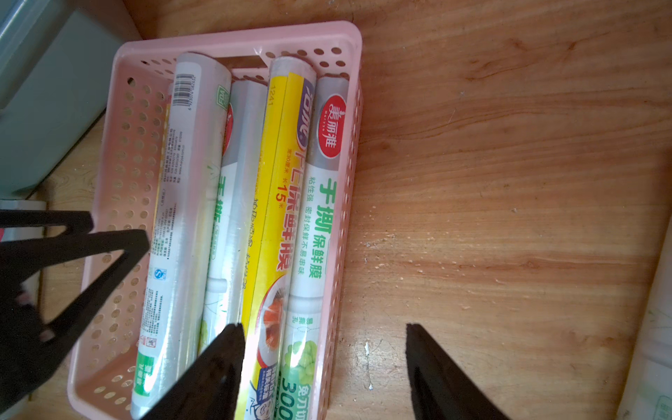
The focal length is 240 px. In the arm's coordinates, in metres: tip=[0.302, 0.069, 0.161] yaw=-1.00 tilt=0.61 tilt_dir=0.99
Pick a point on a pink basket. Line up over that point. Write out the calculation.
Pink basket: pixel (327, 42)
Spot straight below the gripper: (371, 273)
Gap right in the image ~ -0.022 m
Gap up in the image ~ 0.175 m
Image right, in the arm's axes = (cos(yaw), sin(yaw)) = (cos(-1.00), sin(-1.00)) = (0.540, -0.841)
Image up, in the arm's axes = (-sin(yaw), cos(yaw)) = (0.841, 0.540)
Move = gap right * image right + gap up * image up = -0.022 * (0.540, -0.841) + 0.175 * (0.841, 0.540) = (0.135, 0.113) m
Goal = tip + move = (0.302, 0.069) + (0.135, 0.113) = (0.437, 0.182) m
Distance to move = sqrt(0.135**2 + 0.113**2) = 0.176 m
Lined up to begin with (within 0.02 m)? 0.176 >= 0.02, so no
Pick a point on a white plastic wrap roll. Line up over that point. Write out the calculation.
White plastic wrap roll: pixel (197, 123)
Spot straight below the gripper: (371, 273)
Gap right in the image ~ -0.145 m
Gap up in the image ~ 0.128 m
Image right, in the arm's axes = (cos(yaw), sin(yaw)) = (cos(-1.00), sin(-1.00)) = (0.540, -0.841)
Image up, in the arm's axes = (-sin(yaw), cos(yaw)) = (0.841, 0.540)
Move = gap right * image right + gap up * image up = -0.145 * (0.540, -0.841) + 0.128 * (0.841, 0.540) = (0.029, 0.191) m
Goal = tip + move = (0.302, 0.069) + (0.029, 0.191) = (0.331, 0.260) m
Distance to move = sqrt(0.029**2 + 0.191**2) = 0.193 m
Lined up to begin with (within 0.02 m)? 0.193 >= 0.02, so no
